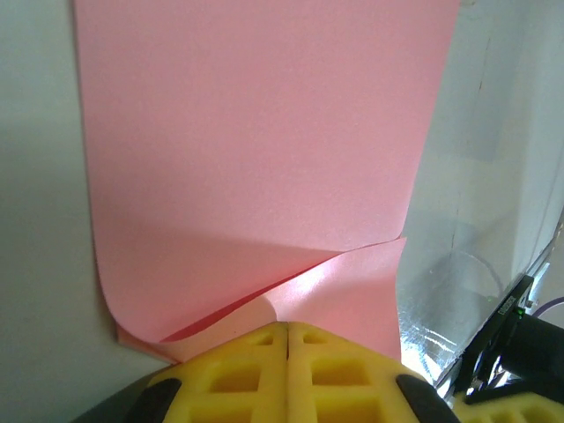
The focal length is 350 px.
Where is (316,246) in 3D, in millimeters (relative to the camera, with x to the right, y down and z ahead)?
(9, 9, 93)

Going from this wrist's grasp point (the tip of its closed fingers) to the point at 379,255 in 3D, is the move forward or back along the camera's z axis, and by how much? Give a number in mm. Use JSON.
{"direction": "forward", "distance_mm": 24}

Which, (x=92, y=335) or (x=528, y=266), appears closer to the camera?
(x=92, y=335)

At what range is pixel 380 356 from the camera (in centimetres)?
7.2

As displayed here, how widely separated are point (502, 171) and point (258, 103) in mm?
193

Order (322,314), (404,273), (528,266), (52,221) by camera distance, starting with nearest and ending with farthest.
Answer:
(52,221) → (322,314) → (404,273) → (528,266)

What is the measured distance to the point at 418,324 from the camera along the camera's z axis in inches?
6.89

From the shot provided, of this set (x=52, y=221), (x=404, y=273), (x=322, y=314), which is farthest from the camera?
(x=404, y=273)

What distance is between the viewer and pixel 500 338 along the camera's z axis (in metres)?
0.337

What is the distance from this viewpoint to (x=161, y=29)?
5.1 cm

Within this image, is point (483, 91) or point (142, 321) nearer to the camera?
point (142, 321)

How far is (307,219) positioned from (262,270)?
1.7 cm

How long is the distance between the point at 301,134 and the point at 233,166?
1.9 centimetres

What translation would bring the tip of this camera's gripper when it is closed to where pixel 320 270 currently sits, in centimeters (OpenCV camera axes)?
(0.9, -1.8, 0.3)

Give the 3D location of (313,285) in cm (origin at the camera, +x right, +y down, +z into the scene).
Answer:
(0.9, 2.1, 9.6)

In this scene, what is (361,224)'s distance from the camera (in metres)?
0.105

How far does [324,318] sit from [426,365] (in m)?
0.146

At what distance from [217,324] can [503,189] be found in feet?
0.704

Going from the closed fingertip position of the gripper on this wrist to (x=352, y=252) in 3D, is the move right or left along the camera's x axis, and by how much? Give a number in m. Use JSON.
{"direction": "right", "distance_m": 0.020}

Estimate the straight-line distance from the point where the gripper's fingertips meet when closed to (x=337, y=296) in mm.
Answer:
22

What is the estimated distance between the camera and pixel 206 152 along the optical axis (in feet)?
0.203

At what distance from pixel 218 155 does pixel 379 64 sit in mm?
53

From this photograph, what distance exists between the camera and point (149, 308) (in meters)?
0.063

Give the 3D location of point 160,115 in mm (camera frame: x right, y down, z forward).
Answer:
(-19, -15, 54)

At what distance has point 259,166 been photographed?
0.071m

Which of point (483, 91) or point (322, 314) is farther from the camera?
point (483, 91)

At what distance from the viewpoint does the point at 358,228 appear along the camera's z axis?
0.344 feet
